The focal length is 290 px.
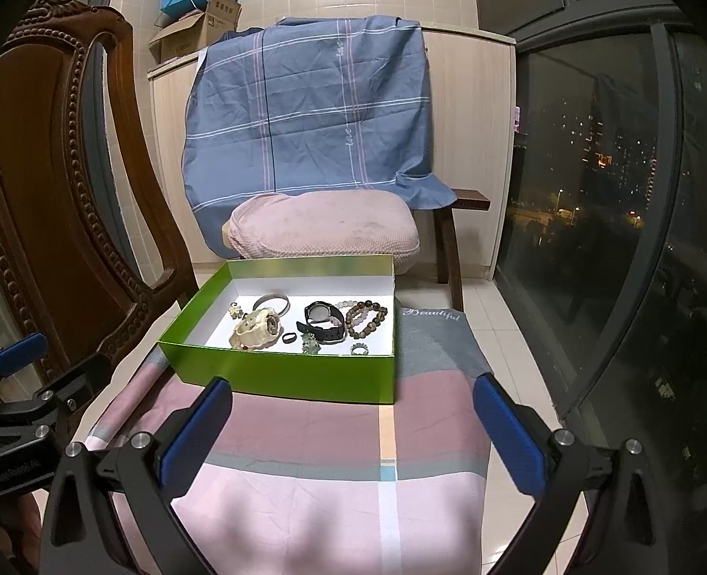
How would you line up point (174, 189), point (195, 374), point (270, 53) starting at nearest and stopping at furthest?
point (195, 374)
point (270, 53)
point (174, 189)

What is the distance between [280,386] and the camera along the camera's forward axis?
0.288m

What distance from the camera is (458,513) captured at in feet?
0.574

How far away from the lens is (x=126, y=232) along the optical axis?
1.026 metres

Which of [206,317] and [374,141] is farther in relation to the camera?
[374,141]

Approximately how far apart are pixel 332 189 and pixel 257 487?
94.2 cm

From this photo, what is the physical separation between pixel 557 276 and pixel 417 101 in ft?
2.519

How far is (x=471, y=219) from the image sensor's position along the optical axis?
1127 millimetres

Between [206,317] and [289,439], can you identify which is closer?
[289,439]

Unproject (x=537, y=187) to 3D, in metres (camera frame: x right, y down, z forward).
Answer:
(0.685, -0.380, 0.880)

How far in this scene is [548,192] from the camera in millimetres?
817

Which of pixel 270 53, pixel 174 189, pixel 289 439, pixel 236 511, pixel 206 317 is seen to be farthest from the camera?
pixel 174 189

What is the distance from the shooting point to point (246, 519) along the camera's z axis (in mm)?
180

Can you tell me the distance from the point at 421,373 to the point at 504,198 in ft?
3.409

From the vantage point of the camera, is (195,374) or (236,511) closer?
(236,511)

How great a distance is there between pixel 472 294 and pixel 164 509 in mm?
1298

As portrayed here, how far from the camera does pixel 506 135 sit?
0.917 m

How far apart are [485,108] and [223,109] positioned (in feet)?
3.289

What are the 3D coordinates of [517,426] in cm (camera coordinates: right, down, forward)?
(5.0, 4.2, 7.1)

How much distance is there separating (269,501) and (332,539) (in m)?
0.066

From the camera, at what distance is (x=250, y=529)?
0.563 ft

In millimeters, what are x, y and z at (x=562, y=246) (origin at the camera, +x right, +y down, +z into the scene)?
(683, -140, 764)

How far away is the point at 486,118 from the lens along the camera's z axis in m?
0.893
